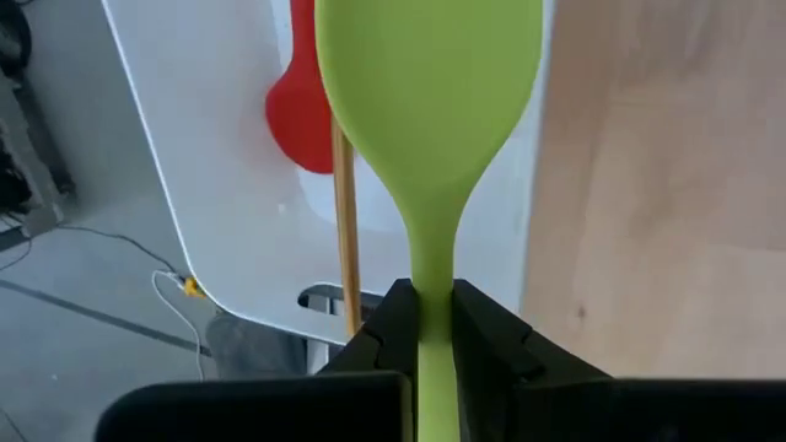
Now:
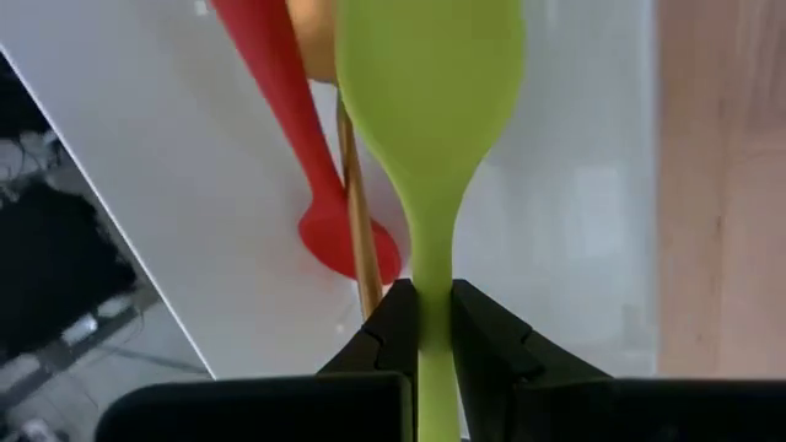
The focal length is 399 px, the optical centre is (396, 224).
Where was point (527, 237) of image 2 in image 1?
hidden
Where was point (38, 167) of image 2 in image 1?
out of view
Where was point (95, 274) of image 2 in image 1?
out of view
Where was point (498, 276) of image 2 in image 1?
hidden
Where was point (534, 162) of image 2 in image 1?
hidden
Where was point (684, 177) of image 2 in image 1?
[578, 112]
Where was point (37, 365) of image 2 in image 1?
out of view
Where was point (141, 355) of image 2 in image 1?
[20, 286]
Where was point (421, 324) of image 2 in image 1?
on the gripper
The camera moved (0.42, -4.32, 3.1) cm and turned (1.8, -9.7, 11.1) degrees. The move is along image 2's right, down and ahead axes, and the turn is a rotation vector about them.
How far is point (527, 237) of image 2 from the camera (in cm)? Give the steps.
In image 1: hidden, so can't triangulate
Depth: about 15.2 cm
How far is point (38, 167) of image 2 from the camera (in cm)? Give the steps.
In image 1: out of view, so can't triangulate
Depth: about 169.0 cm
